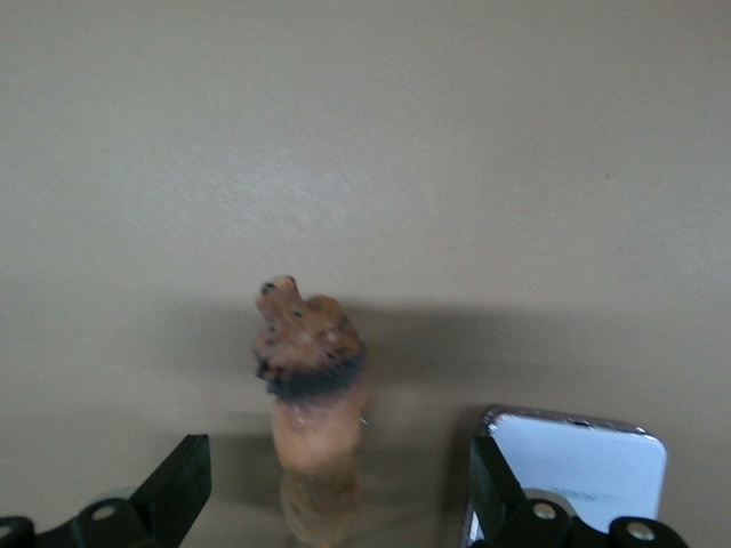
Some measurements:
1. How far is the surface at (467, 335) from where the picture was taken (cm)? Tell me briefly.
Somewhere near 19.6 cm.
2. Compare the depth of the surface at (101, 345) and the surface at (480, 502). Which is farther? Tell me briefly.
Looks like the surface at (101, 345).
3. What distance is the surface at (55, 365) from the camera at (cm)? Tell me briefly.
Estimated at 18.9 cm.
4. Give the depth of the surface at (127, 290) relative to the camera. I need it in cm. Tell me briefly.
18.9 cm from the camera.
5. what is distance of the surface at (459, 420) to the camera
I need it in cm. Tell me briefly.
The depth is 19.7 cm.
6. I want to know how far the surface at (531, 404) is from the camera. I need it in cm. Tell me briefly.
Looks like 19.8 cm.
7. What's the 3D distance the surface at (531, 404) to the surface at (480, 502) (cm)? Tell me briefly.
Just about 7.6 cm.
